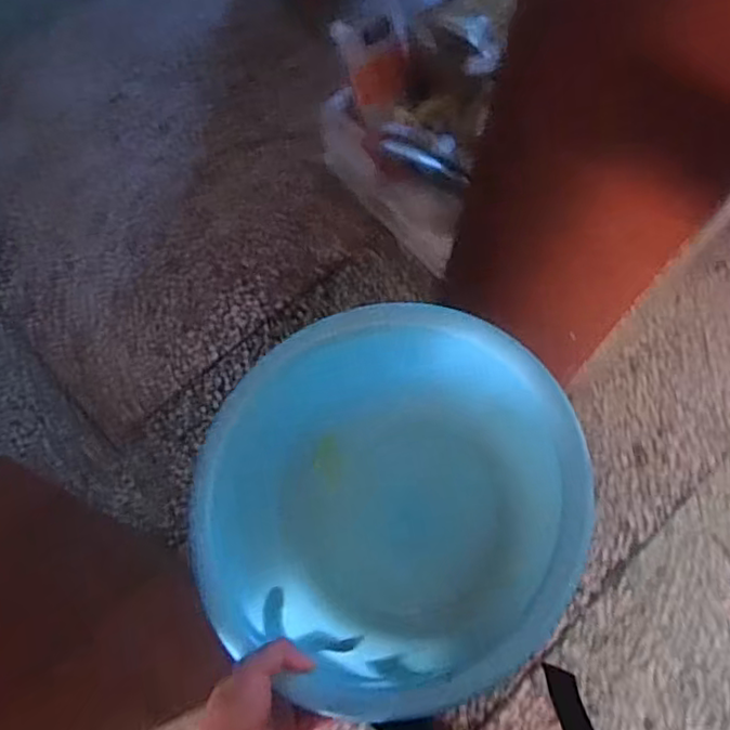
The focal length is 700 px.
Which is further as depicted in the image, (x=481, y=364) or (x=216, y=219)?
(x=216, y=219)

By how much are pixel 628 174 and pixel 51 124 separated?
140.9cm

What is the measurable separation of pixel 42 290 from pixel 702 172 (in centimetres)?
130.9

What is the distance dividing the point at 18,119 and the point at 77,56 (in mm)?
245

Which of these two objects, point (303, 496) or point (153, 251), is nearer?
point (303, 496)

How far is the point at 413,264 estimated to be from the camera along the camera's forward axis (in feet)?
5.122

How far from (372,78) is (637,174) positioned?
750 mm

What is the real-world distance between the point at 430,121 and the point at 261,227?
0.446 m

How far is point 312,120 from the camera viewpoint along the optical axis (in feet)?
5.596

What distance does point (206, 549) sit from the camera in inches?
21.59

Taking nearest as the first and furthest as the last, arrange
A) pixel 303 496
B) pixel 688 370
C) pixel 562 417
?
pixel 562 417 < pixel 303 496 < pixel 688 370

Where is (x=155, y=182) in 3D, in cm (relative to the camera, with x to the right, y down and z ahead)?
(-49.2, -42.8, 164.3)

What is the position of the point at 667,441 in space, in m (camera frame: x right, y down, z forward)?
(0.615, 0.155, 1.441)

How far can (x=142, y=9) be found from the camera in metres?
1.857

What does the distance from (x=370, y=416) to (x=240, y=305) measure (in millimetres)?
958

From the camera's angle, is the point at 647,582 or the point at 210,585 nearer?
the point at 210,585

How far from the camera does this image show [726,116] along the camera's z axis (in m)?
0.758

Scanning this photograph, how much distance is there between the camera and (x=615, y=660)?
128.4 centimetres

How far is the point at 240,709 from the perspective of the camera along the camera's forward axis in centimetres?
45.5

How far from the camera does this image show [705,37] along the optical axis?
0.708 metres

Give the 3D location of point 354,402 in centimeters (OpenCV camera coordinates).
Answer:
(-0.9, 3.4, 63.2)

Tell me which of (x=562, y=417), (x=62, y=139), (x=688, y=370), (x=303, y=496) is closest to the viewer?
(x=562, y=417)

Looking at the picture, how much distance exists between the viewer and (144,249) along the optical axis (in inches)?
62.38
